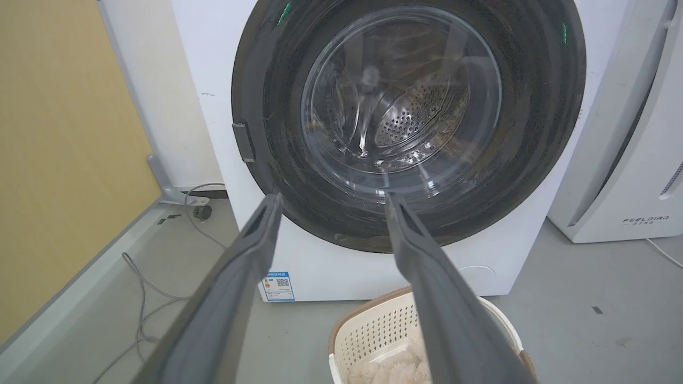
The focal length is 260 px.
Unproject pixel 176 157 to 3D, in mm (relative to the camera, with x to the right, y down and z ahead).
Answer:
(-652, -110, 1043)

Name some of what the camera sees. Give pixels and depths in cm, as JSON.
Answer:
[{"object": "door", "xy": [538, 133], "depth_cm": 37.2}]

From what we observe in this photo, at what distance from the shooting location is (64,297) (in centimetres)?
68.5

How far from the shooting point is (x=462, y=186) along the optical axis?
44.7 centimetres

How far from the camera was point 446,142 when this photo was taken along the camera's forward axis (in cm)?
46.1

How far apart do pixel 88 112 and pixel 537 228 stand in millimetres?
1201

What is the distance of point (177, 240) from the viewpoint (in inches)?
36.83

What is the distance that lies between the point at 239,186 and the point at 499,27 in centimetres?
45.9

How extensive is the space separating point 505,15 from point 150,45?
996 mm

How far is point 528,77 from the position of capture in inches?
13.45

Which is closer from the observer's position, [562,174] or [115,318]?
[562,174]

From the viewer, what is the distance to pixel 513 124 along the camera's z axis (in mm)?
380

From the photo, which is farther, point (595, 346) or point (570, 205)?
point (570, 205)

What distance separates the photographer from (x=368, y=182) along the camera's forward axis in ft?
1.65

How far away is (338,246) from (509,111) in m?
0.38

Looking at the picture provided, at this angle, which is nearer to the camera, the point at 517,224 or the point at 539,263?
the point at 517,224

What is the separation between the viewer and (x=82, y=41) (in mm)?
713

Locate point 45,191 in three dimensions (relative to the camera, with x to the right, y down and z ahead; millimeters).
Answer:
(-754, 17, 636)
